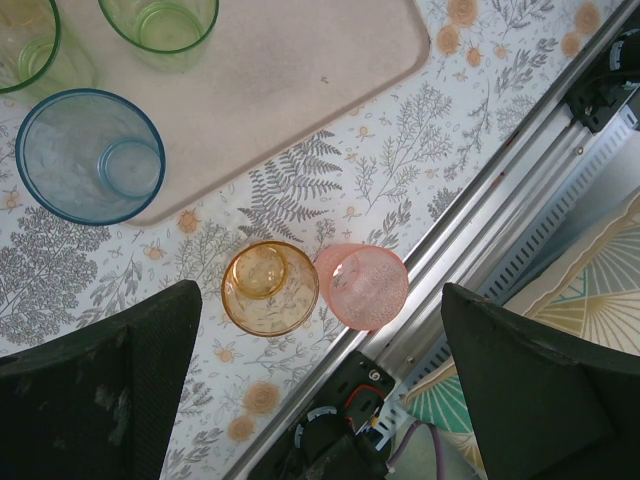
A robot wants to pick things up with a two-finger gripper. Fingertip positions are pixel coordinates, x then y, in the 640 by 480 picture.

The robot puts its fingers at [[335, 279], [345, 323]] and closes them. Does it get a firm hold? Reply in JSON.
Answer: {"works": false, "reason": "misses"}

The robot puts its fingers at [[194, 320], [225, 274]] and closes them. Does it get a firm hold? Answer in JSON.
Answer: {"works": false, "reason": "finger_hits_object"}

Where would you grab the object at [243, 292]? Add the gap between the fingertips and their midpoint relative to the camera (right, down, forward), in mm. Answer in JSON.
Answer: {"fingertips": [[244, 347], [261, 293]], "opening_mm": 54, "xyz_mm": [-58, 74, 361]}

